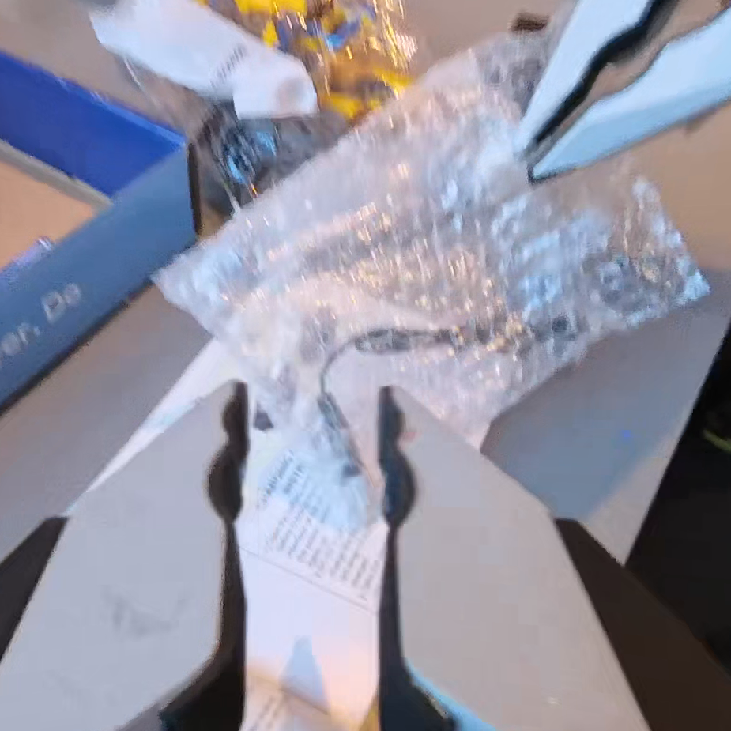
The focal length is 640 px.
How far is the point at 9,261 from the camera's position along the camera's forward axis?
31.8cm

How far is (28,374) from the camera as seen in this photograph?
0.266 meters

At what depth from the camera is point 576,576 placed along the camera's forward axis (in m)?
0.084

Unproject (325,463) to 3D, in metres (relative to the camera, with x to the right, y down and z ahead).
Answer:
(-0.016, 0.039, 0.238)

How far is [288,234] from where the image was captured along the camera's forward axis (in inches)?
8.90

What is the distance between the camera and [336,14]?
0.391 metres

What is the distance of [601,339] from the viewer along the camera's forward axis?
0.338m

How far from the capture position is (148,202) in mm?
295

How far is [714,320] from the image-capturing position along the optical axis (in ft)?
1.171

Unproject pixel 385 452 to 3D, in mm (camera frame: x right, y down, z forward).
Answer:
(3, 18, 123)

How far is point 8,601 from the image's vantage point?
0.073 m
